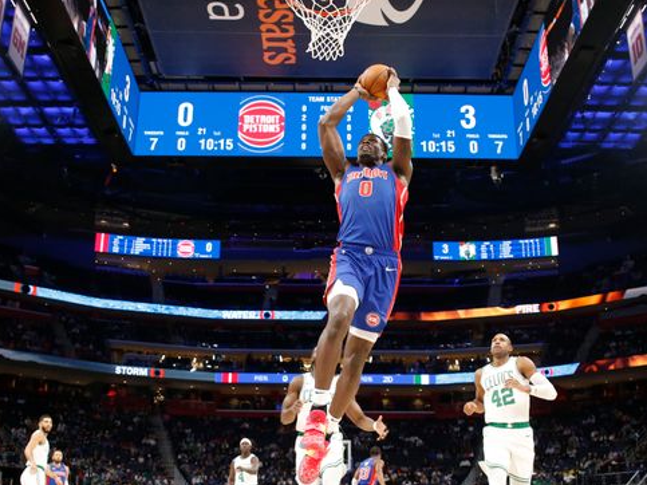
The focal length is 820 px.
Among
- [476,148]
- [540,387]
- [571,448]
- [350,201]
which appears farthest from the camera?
[571,448]

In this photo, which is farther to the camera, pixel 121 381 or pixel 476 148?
pixel 121 381

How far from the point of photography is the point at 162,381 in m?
36.6

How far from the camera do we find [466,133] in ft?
60.6

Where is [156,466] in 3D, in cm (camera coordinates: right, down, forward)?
(-718, 961, 3496)

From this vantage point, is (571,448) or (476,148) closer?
(476,148)

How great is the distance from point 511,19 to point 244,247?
22596 millimetres

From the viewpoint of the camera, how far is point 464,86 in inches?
904

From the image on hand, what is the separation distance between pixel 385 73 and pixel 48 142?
21.8 metres

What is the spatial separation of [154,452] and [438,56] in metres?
24.0

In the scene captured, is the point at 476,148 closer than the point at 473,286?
Yes

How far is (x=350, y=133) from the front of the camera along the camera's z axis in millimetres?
17990

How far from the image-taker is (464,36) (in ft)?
60.2

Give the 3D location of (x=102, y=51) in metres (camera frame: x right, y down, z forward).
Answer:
(-4.56, -3.94, 16.88)

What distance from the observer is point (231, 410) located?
40313 millimetres

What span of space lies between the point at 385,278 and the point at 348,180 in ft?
2.39

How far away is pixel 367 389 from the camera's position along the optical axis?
38.5 meters

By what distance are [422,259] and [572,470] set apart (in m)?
11.1

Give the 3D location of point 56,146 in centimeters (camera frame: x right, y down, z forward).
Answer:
(-846, -304, 2591)

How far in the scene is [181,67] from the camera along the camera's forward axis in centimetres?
2019

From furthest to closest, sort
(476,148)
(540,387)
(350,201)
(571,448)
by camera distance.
(571,448) → (476,148) → (540,387) → (350,201)

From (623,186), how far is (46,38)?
80.1ft

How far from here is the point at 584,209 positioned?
117 ft
